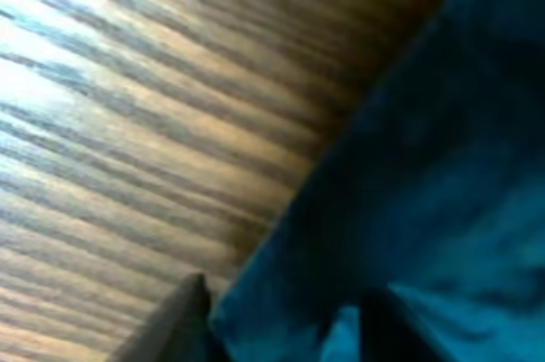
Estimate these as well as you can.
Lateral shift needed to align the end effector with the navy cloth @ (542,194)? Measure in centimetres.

right: 5.1 centimetres

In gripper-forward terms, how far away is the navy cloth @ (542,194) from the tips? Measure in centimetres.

1.2 centimetres

